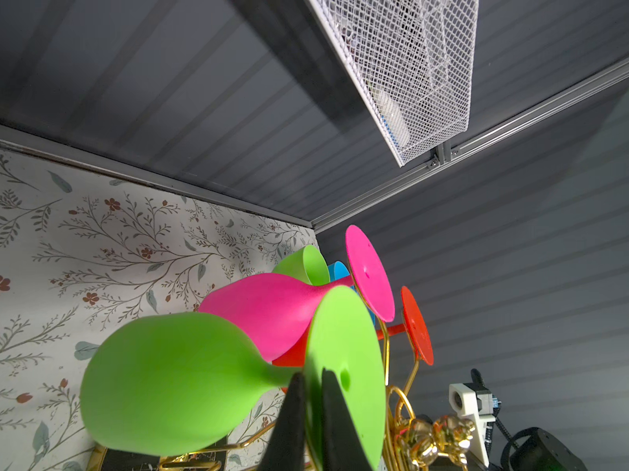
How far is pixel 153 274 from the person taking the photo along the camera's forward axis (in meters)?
0.38

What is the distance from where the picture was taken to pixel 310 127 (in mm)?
492

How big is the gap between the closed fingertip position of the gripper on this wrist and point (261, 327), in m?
0.13

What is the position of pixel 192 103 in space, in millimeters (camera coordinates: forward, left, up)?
(367, 170, 173)

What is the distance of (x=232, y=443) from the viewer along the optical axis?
0.38 metres

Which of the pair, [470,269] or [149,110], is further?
[470,269]

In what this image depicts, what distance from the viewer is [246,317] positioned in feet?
0.72

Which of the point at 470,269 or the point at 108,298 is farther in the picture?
the point at 470,269

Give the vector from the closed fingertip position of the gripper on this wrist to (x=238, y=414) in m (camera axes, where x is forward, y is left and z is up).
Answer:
(0.021, 0.031, -0.022)

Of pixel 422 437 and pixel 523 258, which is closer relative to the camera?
pixel 422 437

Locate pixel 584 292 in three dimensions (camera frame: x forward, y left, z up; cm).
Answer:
(62.0, -62.9, -12.4)

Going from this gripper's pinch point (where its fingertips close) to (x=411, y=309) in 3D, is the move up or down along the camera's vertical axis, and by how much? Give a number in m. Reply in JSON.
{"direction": "down", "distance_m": 0.023}

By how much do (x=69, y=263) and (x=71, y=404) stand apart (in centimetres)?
13.8

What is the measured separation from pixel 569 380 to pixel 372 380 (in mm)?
782

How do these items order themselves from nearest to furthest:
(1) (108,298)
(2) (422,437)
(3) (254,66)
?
(2) (422,437) → (1) (108,298) → (3) (254,66)

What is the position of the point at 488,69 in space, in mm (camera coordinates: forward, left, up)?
(492, -321, 289)

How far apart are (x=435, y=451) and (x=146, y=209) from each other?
44.4 cm

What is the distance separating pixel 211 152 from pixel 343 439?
0.48 metres

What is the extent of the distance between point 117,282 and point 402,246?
0.72 metres

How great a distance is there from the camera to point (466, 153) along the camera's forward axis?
0.75 meters

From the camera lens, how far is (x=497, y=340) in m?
0.69

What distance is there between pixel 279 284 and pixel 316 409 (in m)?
0.16

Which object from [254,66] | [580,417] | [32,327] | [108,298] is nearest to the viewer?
[32,327]

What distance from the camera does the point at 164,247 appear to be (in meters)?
0.41

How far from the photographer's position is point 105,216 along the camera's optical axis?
0.35m

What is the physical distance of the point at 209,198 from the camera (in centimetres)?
54.0

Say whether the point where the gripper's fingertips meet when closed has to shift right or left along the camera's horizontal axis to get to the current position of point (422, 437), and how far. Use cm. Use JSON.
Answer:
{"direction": "right", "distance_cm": 7.1}
